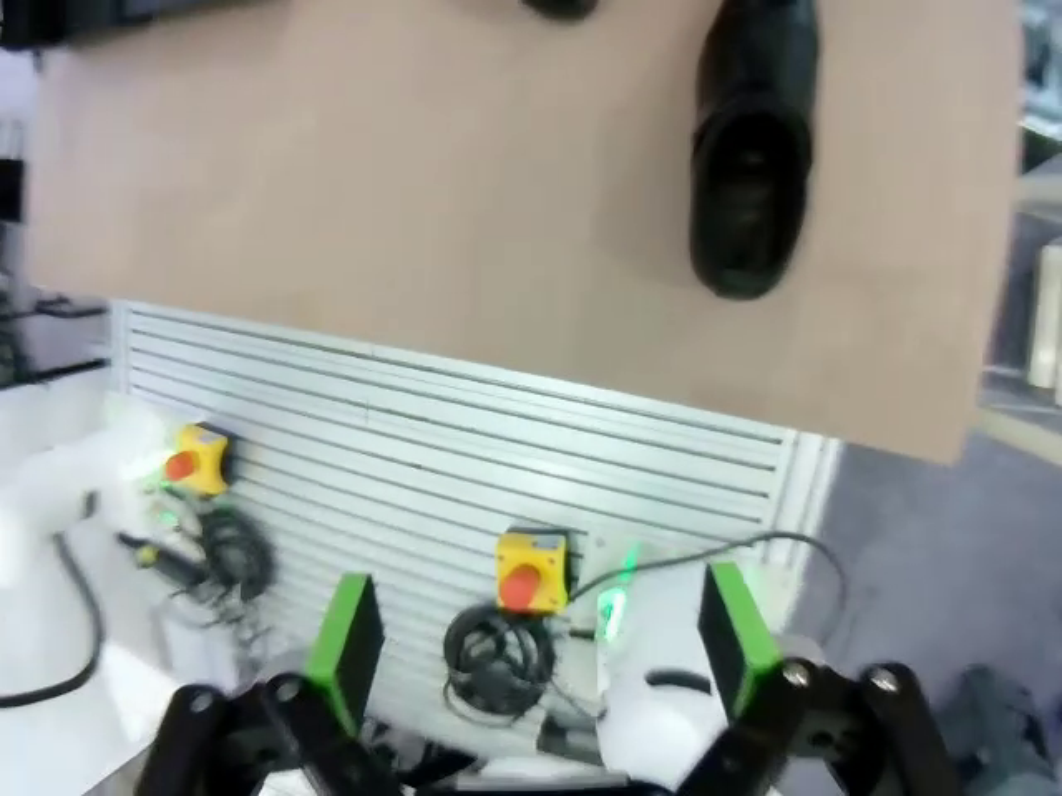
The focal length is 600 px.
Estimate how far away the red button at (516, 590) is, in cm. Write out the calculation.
Real span ≈ 4.9 cm
Endpoints: (509, 607), (529, 565)
Span in the image = √((529 - 509)² + (607 - 565)²) = 47 px
Depth = focal length × real span / span in the image = 600 × 4.9 / 47 = 62.6 cm
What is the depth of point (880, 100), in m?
0.37
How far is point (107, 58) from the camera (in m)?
0.55
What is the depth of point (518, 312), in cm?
48.9
